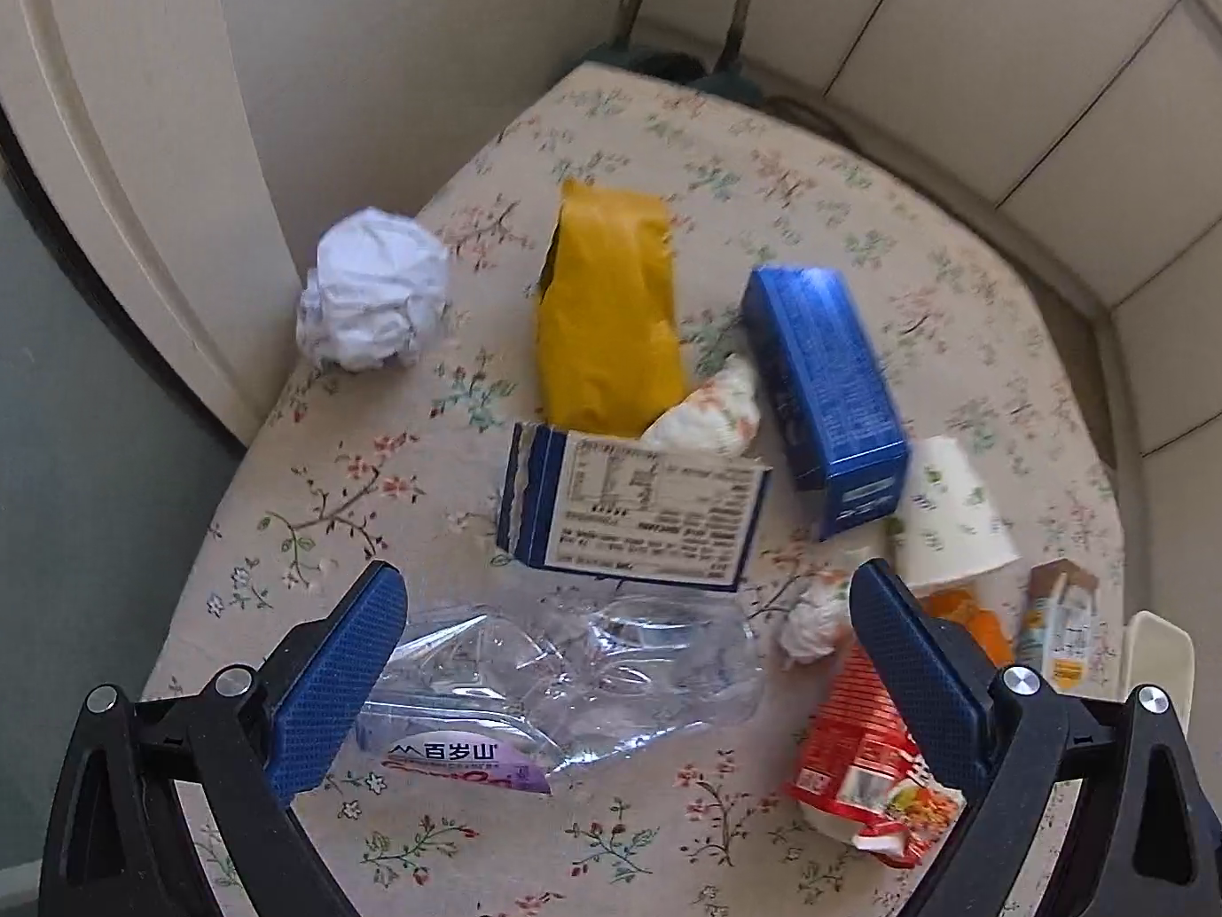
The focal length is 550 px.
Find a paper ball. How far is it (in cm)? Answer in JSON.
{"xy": [371, 299], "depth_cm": 19.2}
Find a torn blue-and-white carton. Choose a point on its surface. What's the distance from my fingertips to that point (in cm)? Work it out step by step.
Where the fingertips would meet: pixel (630, 559), depth ≈ 13.1 cm
Torn blue-and-white carton: pixel (632, 512), depth ≈ 21.1 cm
Ahead = object depth - fingertip depth = 21.1 - 13.1 = 8.0 cm
Right of the fingertips ≈ 0.1 cm
Down from the fingertips ≈ 0.2 cm
Distance = √(ahead² + right² + down²) = √(8.0² + 0.1² + 0.2²) = 8.0 cm
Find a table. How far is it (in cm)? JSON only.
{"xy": [455, 858], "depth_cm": 16.3}
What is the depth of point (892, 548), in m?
0.270
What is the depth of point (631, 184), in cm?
32.6
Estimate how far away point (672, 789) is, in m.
0.199
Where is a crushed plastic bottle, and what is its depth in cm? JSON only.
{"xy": [561, 671], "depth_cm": 18.6}
